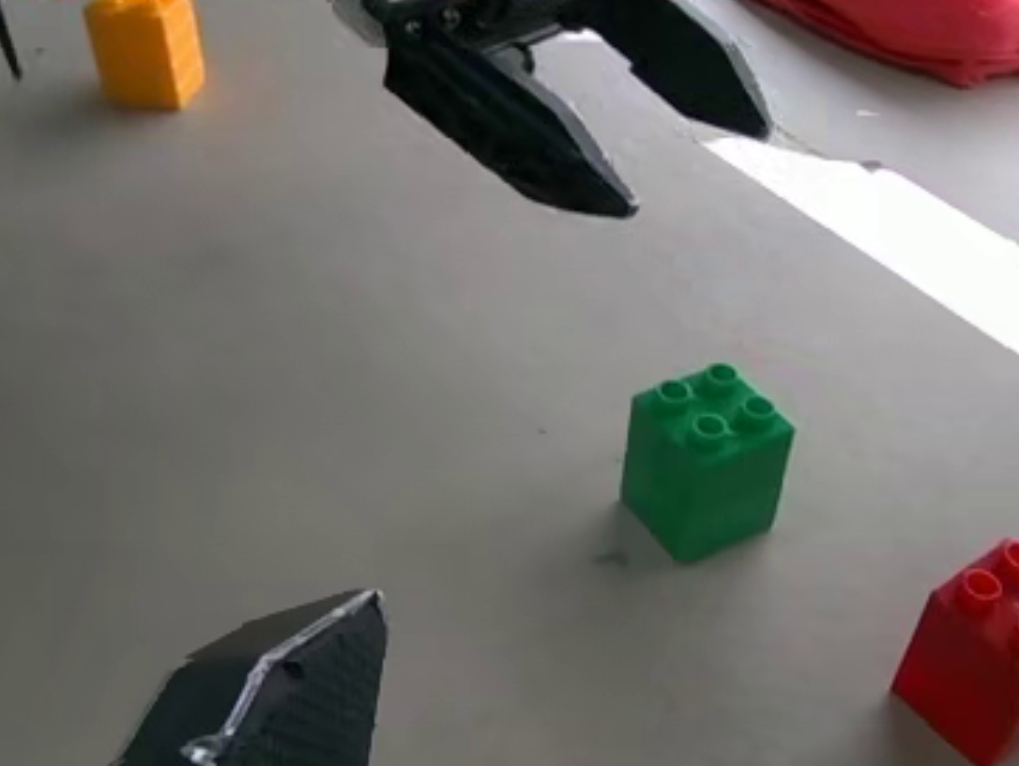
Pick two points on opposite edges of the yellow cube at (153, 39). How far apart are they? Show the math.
True size ≈ 4.0 cm
Edge pixels: (90, 45), (200, 36)
Apparent size = √((200 - 90)² + (45 - 36)²) = 110 px
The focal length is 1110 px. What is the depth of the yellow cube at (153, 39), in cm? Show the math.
Distance from the camera = focal length · true size / apparent size = 1110 · 4.0 / 110 = 40.4 cm
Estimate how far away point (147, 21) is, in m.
0.412
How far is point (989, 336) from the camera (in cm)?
37.3
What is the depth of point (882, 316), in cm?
37.6
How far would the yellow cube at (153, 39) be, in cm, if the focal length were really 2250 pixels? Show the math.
Distance from the camera = focal length · true size / apparent size = 2250 · 4.0 / 110 = 81.8 cm
